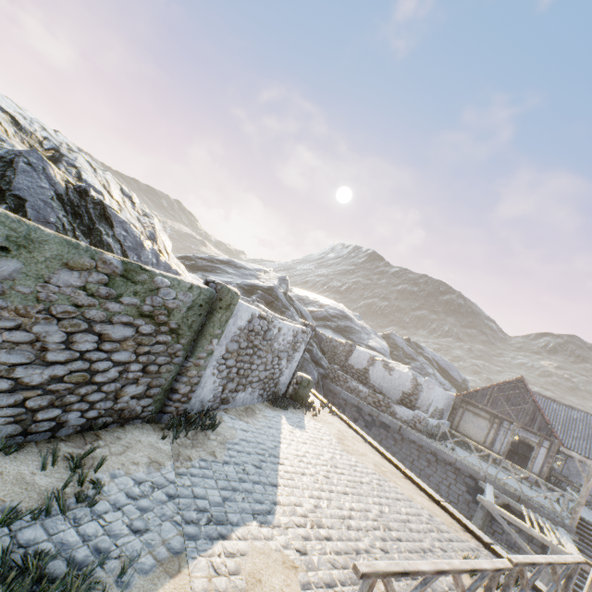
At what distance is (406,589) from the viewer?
190 inches

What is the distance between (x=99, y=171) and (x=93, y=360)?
11.9m

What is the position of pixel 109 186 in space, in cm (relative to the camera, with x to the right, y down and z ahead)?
(-824, -485, 1309)

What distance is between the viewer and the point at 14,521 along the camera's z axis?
3.13 m

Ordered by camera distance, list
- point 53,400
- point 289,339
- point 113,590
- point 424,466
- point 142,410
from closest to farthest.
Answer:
point 113,590 → point 53,400 → point 142,410 → point 289,339 → point 424,466

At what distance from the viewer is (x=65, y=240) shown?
378cm

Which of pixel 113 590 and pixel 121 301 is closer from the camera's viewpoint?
pixel 113 590

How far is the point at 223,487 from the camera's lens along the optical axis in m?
5.20

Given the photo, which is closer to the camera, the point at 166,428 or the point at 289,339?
the point at 166,428

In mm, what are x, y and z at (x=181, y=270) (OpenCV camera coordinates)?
(-5714, -1272, 14805)

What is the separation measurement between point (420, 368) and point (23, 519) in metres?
40.0

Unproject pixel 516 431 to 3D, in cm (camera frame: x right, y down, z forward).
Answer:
(1465, 900, 1966)

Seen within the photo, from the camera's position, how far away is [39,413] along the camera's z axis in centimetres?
424

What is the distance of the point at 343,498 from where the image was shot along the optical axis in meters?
6.70

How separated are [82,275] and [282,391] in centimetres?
896

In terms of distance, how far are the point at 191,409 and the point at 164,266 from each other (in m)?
3.65

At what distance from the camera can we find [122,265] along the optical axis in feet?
14.8

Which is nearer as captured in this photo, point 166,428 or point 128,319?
point 128,319

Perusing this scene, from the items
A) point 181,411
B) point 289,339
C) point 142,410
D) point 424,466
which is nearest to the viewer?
point 142,410

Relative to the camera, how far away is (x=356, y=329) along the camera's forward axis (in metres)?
34.8

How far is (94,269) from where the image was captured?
4.18 m

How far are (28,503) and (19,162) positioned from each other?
6191mm

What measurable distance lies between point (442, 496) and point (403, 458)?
8.03 ft
